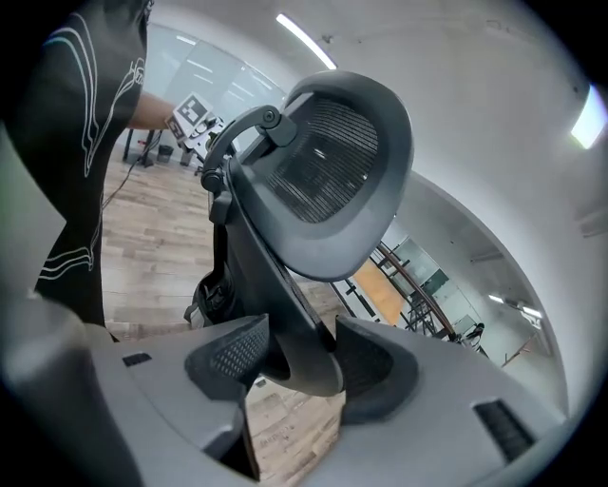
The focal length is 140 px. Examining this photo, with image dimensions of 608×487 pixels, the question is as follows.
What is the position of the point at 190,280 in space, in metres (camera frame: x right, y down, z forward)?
(-0.917, 0.275, 0.977)

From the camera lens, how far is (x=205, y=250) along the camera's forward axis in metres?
1.292

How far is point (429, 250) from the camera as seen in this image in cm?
532.3

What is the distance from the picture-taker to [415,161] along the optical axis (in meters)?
1.645

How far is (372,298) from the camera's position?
3.252 feet

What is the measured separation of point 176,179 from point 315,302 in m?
2.923

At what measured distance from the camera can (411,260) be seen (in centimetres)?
661.4

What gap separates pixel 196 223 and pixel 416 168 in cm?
306.3

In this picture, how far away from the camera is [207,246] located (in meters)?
1.340

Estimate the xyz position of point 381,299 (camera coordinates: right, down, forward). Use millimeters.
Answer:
(657, 445, 1084)

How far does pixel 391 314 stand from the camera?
95.8 centimetres

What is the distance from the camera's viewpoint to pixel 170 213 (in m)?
1.279

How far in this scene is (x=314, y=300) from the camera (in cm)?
183.0

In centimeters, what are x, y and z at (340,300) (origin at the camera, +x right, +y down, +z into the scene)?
(59.2, 85.5, 216.7)
